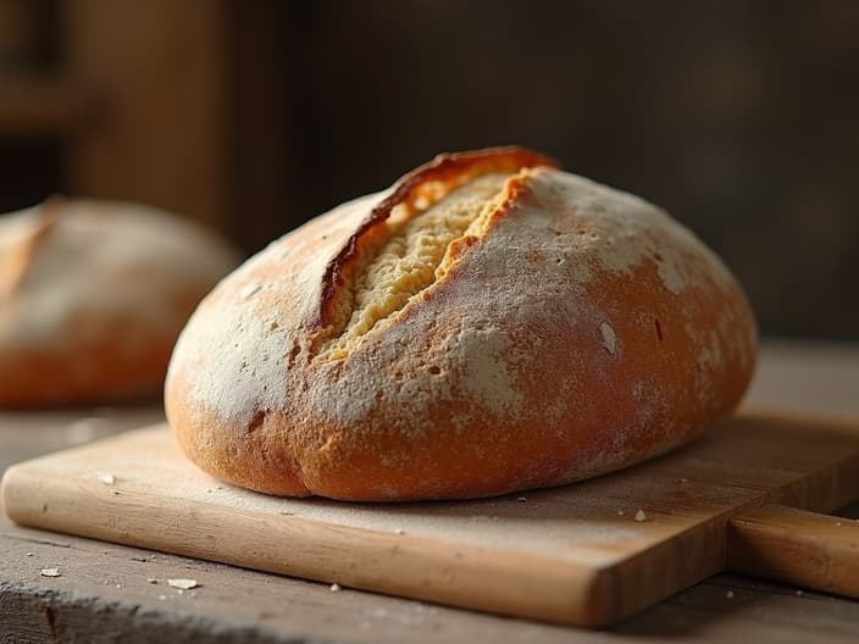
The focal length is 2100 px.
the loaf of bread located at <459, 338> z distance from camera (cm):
78
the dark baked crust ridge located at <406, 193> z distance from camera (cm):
86
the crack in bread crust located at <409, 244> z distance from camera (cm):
85
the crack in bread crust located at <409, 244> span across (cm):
4
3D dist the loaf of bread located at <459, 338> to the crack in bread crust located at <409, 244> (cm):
8
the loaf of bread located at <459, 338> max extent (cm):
22
